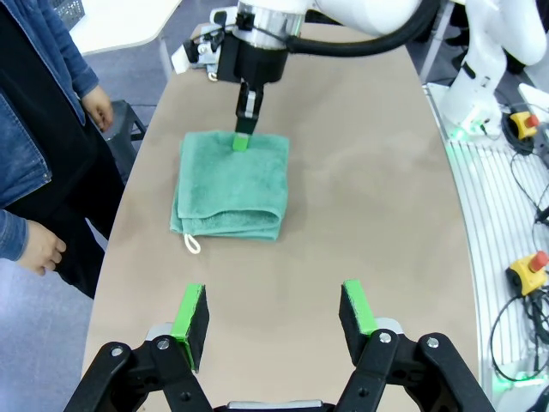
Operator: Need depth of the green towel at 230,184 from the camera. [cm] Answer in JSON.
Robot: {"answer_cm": 46.7}
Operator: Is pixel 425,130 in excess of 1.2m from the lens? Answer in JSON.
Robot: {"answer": false}
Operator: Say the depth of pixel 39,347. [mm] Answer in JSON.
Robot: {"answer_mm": 1137}
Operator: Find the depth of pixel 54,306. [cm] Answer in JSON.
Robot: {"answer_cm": 124.6}
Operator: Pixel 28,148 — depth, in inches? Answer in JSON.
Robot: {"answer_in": 14.9}
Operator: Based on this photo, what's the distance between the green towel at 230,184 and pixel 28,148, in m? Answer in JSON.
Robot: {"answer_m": 0.342}
